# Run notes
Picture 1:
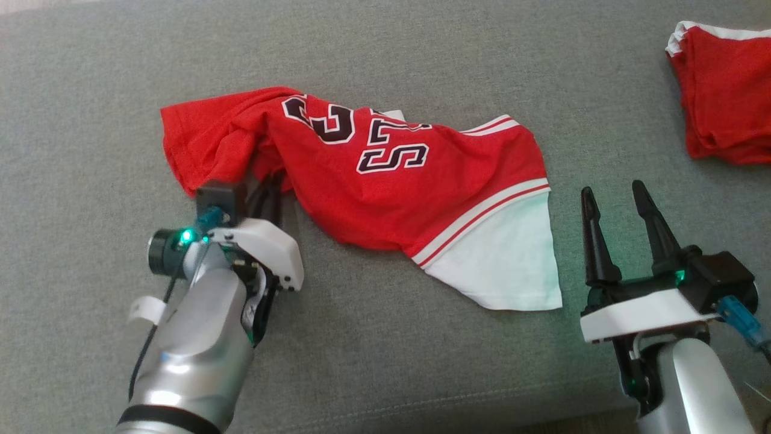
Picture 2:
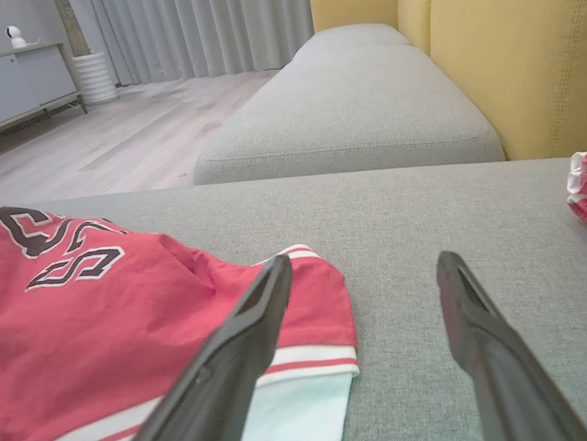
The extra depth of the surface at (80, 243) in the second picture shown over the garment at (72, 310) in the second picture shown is 43 mm.
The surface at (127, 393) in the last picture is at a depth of 181 mm.
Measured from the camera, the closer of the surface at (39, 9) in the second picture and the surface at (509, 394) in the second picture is the surface at (509, 394) in the second picture.
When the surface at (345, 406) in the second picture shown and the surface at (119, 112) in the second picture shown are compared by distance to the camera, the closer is the surface at (345, 406) in the second picture shown.
